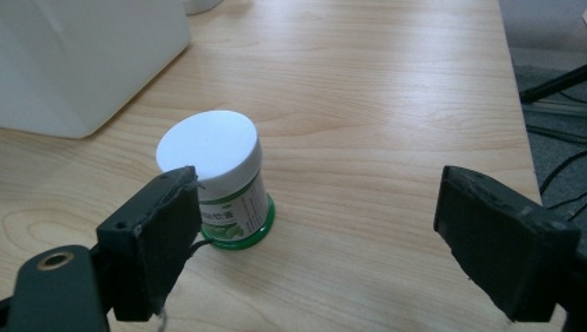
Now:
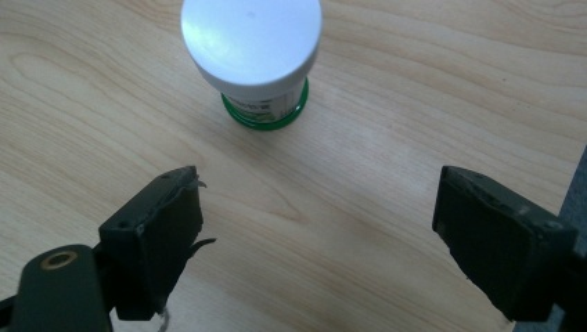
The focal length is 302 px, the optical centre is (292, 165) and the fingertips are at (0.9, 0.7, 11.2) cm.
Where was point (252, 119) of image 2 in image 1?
[224, 237]
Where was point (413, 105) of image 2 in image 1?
[370, 207]
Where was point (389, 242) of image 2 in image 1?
out of view
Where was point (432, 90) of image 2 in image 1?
[383, 193]
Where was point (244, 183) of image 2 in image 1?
[219, 304]
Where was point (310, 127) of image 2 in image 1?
[280, 241]
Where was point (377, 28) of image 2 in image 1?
[325, 159]
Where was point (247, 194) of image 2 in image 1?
[221, 315]
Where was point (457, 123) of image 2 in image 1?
[415, 215]
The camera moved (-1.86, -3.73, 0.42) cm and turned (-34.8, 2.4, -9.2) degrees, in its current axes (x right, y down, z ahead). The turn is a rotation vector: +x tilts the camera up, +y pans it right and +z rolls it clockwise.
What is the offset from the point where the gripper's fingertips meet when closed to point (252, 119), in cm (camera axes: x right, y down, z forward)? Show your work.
In image 1: (224, 237)
Lens distortion: small
Corrected for the turn = (224, 237) rotated by (34.8, -2.4, 9.2) degrees = (210, 33)
Parallax in y = 33 - 119 = -86 px
Pixels from centre = 33 - 165 = -132 px
Depth = (focal length × move down - pixels from centre × move ahead) / parallax = (302 × (-3.73) - (-132) × 0.42) / (-86) = (-1126.46 - (-55.44)) / (-86) = -1071.02 / (-86) = 12.5 cm
Right of the camera = (x - centre x) × depth / focal length = (252 - 292) × 12.5 / 302 = -1.7 cm
Down from the camera = (y - centre y) × depth / focal length = (119 - 165) × 12.5 / 302 = -1.9 cm
Offset = (right, down, depth) - fingertips = (-1.7, -1.9, 12.5) - (0.9, 0.7, 11.2) = (-2.6, -2.6, 1.3) cm
Between the fingers? no
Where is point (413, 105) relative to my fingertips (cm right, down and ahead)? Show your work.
In image 1: (370, 207)
Lens distortion: small
Corrected for the turn = (370, 207) rotated by (34.8, -2.4, 9.2) degrees = (371, 26)
Parallax in y = 26 - 105 = -79 px
Pixels from centre = 26 - 165 = -139 px
Depth = (focal length × move down - pixels from centre × move ahead) / parallax = (302 × (-3.73) - (-139) × 0.42) / (-79) = (-1126.46 - (-58.38)) / (-79) = -1068.08 / (-79) = 13.5 cm
Right of the camera = (x - centre x) × depth / focal length = (413 - 292) × 13.5 / 302 = 5.4 cm
Down from the camera = (y - centre y) × depth / focal length = (105 - 165) × 13.5 / 302 = -2.7 cm
Offset = (right, down, depth) - fingertips = (5.4, -2.7, 13.5) - (0.9, 0.7, 11.2) = (4.5, -3.4, 2.3) cm
Between the fingers? no
